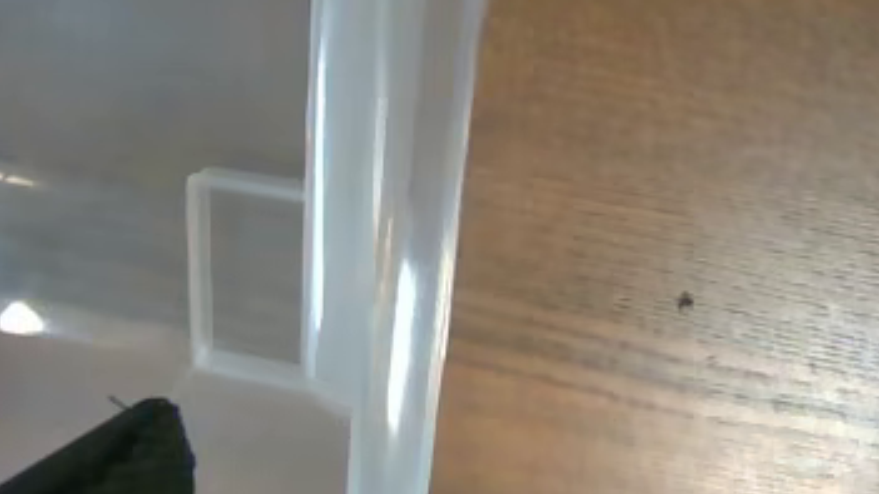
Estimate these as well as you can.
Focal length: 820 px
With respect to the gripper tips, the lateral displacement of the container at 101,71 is 0.124 m to the left.
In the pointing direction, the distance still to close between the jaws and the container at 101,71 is 0.149 m.
